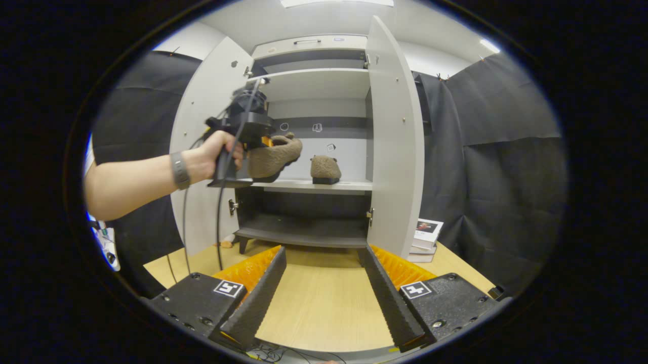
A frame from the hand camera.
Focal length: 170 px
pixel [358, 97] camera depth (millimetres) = 650
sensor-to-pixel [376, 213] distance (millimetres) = 391
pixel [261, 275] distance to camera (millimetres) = 93
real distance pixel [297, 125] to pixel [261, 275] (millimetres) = 754
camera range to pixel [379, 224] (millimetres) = 362
